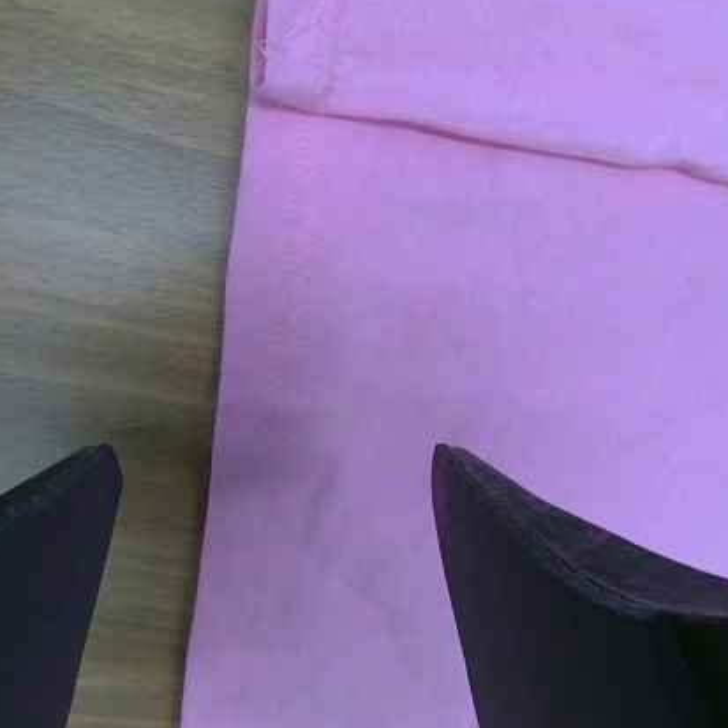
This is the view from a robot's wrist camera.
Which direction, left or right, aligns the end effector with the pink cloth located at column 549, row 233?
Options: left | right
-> right
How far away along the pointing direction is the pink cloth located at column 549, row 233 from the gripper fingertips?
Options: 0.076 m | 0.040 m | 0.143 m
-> 0.076 m
